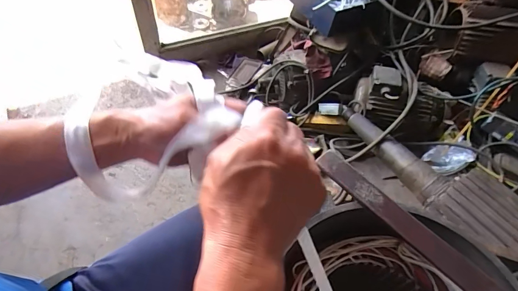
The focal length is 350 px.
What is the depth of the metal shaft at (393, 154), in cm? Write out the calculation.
Edges: (340, 105), (432, 197)
True span ≈ 36.9 cm
Apparent span = √((432 − 340)² + (197 − 105)²) = 130 px
Depth = focal length × true span / apparent span = 350 × 36.9 / 130 = 99.3 cm
